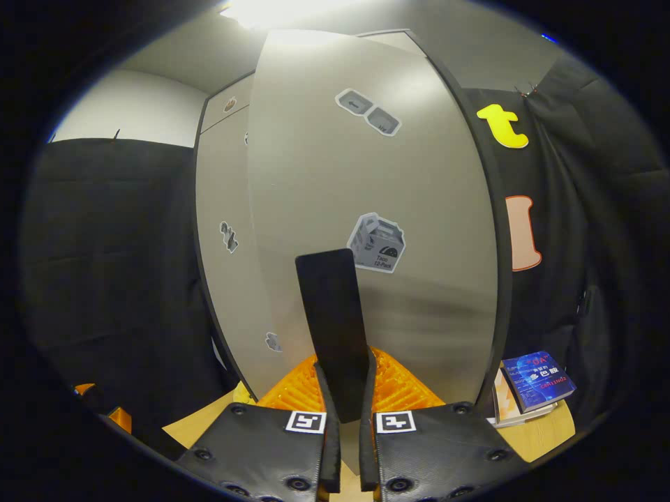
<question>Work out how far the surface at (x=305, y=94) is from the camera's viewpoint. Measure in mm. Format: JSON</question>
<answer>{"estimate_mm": 142}</answer>
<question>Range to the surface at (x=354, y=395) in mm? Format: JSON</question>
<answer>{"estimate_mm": 117}</answer>
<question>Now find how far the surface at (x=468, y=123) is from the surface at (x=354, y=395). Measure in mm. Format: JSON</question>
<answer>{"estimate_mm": 237}</answer>
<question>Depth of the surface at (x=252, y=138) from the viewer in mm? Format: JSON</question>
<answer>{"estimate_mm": 148}</answer>
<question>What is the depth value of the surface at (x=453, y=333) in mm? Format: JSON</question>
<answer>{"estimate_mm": 138}</answer>
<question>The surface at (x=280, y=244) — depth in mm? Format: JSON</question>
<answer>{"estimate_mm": 149}</answer>
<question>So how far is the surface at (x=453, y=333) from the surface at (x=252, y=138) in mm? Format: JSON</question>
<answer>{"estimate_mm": 229}</answer>
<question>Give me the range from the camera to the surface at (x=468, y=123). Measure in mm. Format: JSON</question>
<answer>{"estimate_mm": 122}</answer>
